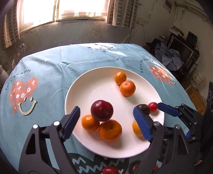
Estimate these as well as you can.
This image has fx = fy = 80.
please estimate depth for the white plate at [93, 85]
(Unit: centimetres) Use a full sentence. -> In this image, the depth of the white plate at [93, 85] is roughly 23.2 cm.
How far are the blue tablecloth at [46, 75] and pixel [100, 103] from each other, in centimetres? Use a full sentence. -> The straight-line distance between the blue tablecloth at [46, 75] and pixel [100, 103] is 22.4 cm.
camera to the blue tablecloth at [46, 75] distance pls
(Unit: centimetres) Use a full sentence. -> The distance between the lens and the blue tablecloth at [46, 75] is 22.2 cm.
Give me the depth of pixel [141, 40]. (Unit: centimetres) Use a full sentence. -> Pixel [141, 40] lies at roughly 101.6 cm from the camera.
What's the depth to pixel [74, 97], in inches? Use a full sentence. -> Pixel [74, 97] appears at a camera distance of 7.3 in.
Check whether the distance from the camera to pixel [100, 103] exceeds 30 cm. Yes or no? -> No.
